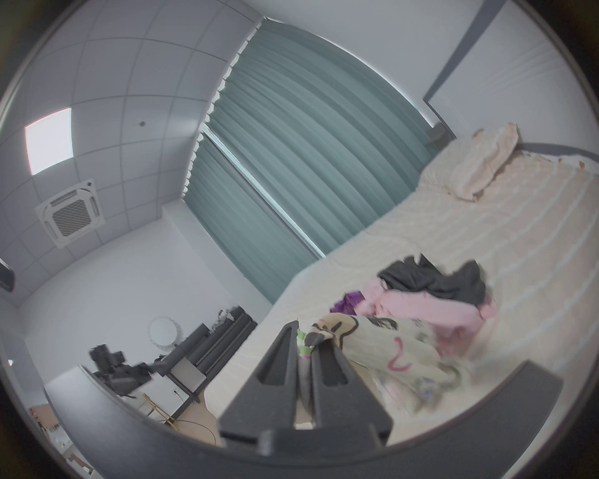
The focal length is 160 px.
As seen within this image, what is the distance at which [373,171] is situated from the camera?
137.1 centimetres

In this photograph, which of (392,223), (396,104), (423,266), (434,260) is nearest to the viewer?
(423,266)

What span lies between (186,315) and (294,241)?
219.2 centimetres

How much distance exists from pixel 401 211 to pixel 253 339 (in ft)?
4.355

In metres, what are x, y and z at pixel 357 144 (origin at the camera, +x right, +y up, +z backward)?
(0.551, 0.885, -1.319)

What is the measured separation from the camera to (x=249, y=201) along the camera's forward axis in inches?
83.45

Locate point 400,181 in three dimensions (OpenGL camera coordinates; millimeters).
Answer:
(944, 546, -1303)

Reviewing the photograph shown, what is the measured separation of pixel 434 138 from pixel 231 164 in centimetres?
225.9

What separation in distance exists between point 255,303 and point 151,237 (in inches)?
94.02

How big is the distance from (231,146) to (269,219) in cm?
112.1

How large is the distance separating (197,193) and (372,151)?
2772mm

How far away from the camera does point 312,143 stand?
147.7 centimetres

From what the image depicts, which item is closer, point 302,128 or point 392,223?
point 392,223

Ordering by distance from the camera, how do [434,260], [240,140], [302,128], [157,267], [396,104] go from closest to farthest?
1. [434,260]
2. [396,104]
3. [302,128]
4. [240,140]
5. [157,267]

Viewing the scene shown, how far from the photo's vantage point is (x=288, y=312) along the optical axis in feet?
3.391

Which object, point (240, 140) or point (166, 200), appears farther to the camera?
point (166, 200)

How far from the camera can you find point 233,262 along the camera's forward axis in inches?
113.55

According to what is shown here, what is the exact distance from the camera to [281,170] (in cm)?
173.6

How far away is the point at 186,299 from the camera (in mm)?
2323

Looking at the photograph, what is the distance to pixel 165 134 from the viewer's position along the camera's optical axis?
1.511 metres

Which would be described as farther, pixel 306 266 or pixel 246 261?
pixel 246 261

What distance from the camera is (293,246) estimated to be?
2155 mm

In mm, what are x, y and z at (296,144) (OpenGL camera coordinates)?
(-21, 998, -1540)
